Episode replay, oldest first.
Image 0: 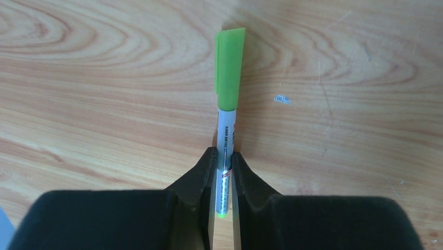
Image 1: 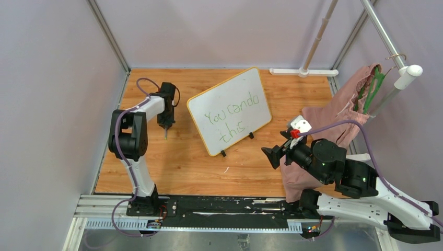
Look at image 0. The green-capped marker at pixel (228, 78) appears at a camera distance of 0.12 m.
